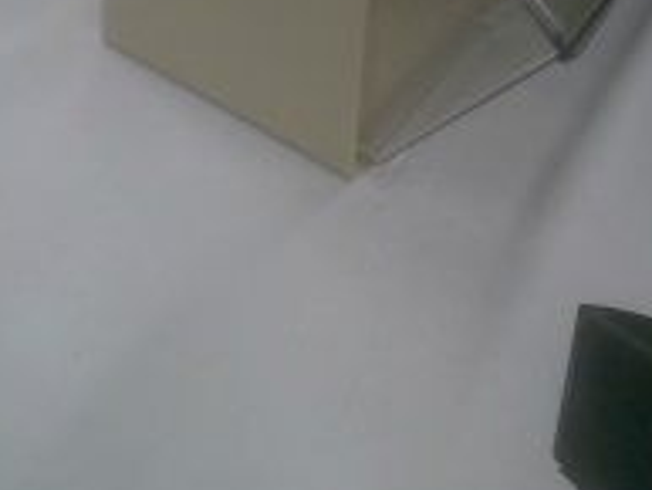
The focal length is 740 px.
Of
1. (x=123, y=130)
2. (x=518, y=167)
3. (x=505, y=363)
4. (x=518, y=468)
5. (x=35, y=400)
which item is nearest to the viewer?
(x=35, y=400)

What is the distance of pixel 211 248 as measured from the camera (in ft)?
0.836

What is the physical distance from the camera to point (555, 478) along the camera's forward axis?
9.11 inches

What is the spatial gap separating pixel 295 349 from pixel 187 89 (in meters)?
0.129

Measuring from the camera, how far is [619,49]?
15.95 inches

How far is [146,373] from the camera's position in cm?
21.6

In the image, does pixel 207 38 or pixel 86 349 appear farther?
pixel 207 38

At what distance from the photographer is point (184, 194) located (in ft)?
0.880

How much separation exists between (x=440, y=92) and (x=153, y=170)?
11.1 centimetres

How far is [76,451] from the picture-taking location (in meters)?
0.194

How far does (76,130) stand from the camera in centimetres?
27.6

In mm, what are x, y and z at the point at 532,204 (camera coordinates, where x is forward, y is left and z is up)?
(311, -79, 15)

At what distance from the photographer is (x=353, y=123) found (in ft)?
0.911

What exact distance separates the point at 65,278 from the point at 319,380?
8.8 centimetres

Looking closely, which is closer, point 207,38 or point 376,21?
point 376,21

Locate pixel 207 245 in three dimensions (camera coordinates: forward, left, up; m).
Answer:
(0.255, 0.042, 0.000)

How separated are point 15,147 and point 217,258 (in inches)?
3.52

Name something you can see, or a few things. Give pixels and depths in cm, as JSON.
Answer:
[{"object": "beige side wall", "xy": [234, 8], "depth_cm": 27.1}]
